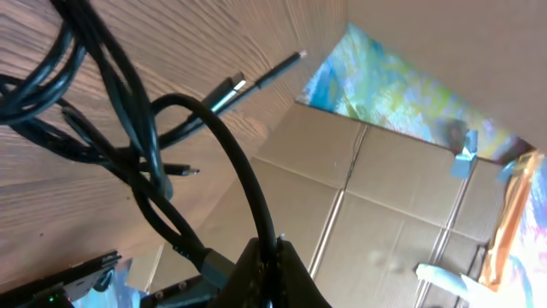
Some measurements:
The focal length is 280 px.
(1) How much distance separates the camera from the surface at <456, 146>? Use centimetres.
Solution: Approximately 82cm.
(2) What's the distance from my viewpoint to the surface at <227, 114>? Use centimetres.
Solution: Approximately 57cm.
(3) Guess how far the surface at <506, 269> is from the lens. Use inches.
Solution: Approximately 30in.
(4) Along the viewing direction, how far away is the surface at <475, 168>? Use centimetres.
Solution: Approximately 81cm.
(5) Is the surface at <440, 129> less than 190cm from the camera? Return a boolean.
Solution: True
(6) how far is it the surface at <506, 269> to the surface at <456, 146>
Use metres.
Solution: Approximately 0.36m.
